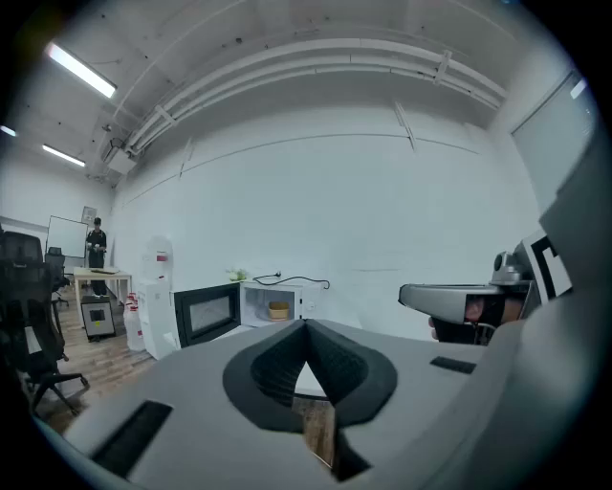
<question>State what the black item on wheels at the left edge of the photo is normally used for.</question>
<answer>Sitting on</answer>
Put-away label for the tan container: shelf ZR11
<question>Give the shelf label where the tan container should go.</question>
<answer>Shelf ZR11</answer>
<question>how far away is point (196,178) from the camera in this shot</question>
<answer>~133.1 centimetres</answer>
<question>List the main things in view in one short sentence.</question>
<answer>There is a microwave with a tan container inside, a water dispenser, an office chair, a table, a whiteboard, ceiling lights and a person standing in the background.</answer>
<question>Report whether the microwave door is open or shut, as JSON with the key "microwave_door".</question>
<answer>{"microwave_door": "open"}</answer>
